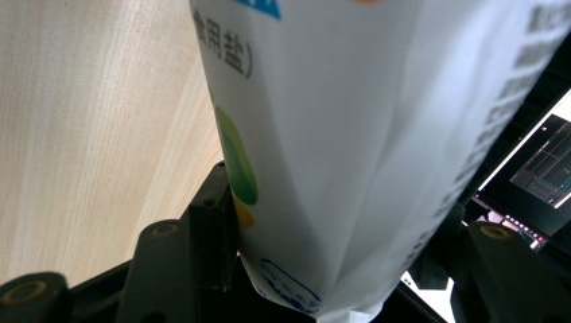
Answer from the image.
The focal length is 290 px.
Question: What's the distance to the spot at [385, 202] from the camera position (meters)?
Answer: 0.056 m

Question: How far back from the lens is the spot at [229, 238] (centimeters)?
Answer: 8.0 cm

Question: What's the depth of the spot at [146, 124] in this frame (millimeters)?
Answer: 201 mm

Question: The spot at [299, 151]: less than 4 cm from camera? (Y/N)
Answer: N

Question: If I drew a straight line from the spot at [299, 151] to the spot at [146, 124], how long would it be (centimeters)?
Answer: 17.8 cm

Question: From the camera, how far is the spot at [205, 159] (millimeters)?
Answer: 264 mm

